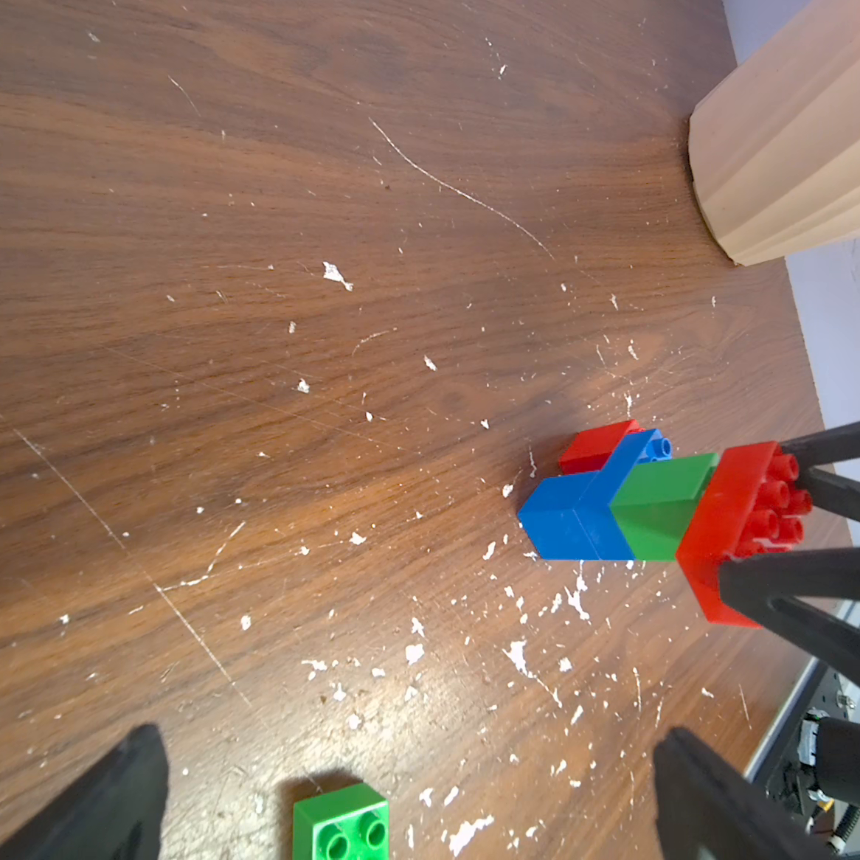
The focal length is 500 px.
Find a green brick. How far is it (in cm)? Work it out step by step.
Location: (338, 821)
Opposite edges: (293, 821), (388, 821)
Apparent size = 388 - 293 = 95 px
True size ~ 3.5 cm
Distance = focal length * true size / apparent size = 500 * 3.5 / 95 = 18.4 cm
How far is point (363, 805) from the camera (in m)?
0.188
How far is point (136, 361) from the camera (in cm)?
17.8
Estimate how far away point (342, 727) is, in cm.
20.4
